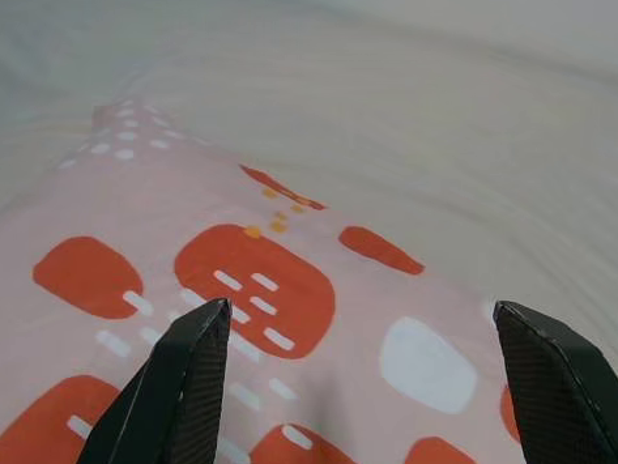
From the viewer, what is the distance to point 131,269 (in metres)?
0.269

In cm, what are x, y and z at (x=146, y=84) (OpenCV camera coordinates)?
(-19.5, -17.8, 65.1)

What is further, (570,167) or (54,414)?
(570,167)

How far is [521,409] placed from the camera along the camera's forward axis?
0.099 metres

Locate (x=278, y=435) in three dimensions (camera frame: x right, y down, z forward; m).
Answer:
(-0.013, 0.089, 0.232)

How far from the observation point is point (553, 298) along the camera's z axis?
50.8cm

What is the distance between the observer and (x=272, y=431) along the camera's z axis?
232 mm

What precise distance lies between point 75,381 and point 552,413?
0.207 meters

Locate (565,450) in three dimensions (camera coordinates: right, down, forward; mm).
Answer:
(40, 34, 81)

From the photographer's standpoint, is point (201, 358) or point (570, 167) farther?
point (570, 167)

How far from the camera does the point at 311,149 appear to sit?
1.991 feet

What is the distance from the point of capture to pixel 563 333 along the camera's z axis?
92mm

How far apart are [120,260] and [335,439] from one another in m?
0.137

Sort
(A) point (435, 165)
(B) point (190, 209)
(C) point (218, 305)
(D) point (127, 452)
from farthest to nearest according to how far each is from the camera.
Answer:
(A) point (435, 165), (B) point (190, 209), (C) point (218, 305), (D) point (127, 452)

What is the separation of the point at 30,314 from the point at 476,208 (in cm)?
45.7

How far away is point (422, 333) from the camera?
0.277 meters

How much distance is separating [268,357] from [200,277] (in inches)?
2.17

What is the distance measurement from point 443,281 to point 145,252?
0.171m

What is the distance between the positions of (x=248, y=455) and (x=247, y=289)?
83 millimetres

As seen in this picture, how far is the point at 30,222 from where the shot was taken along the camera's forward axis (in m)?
0.286

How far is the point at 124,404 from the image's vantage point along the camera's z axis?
7.7 centimetres

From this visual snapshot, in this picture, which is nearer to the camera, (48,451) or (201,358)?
(201,358)

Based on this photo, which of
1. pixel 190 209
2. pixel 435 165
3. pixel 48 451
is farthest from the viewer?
pixel 435 165
